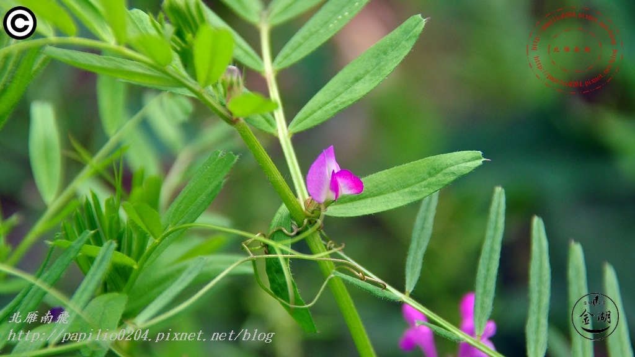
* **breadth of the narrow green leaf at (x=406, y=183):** 0.6 cm
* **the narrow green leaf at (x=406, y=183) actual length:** 2.8 cm
